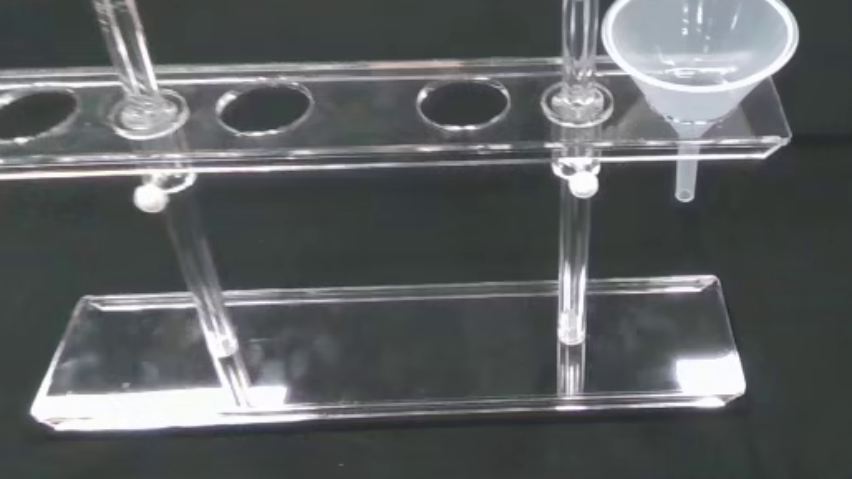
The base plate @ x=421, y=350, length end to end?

40.5 cm

